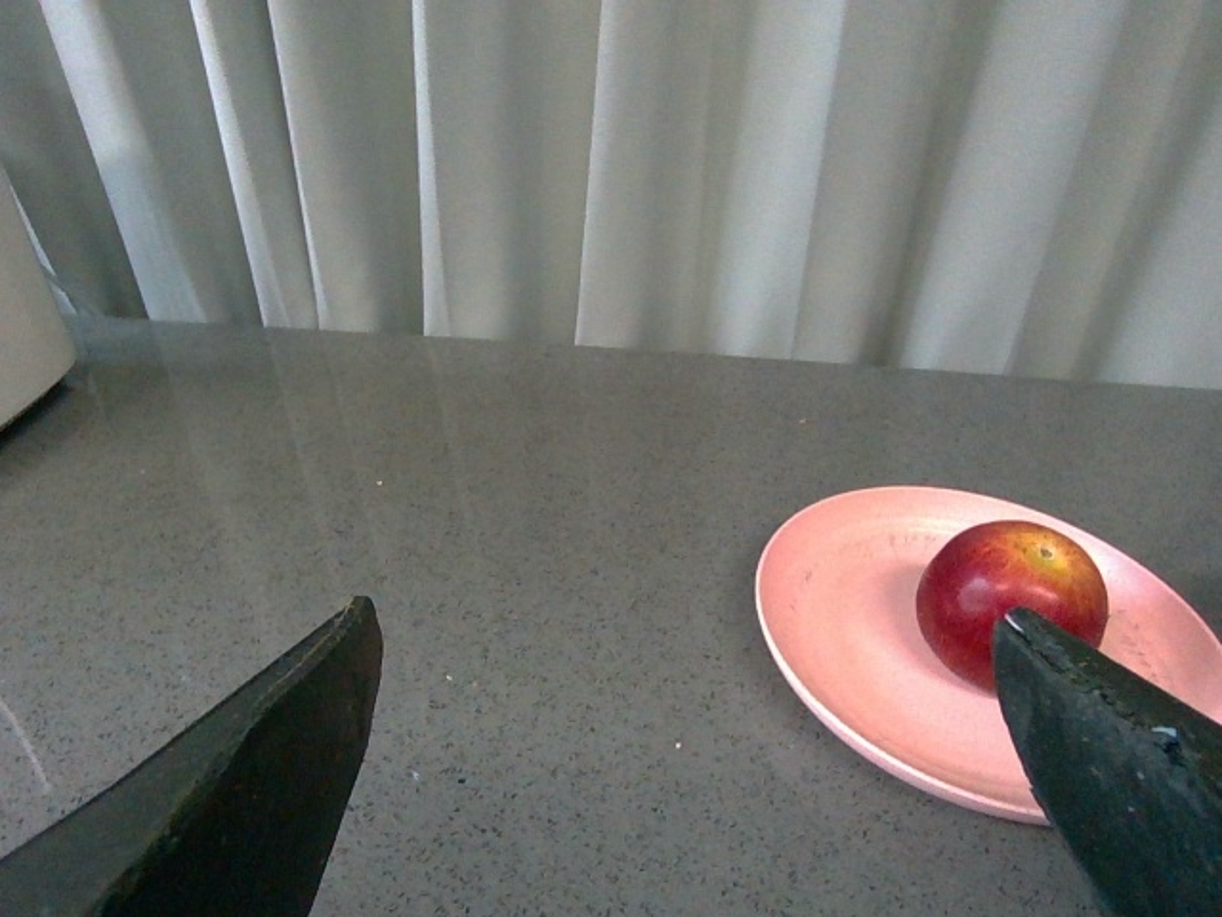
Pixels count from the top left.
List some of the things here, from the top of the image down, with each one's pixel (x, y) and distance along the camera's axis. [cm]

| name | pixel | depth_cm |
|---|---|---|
| white curtain | [988, 186] | 61.3 |
| red apple | [988, 570] | 35.0 |
| pink plate | [837, 581] | 44.4 |

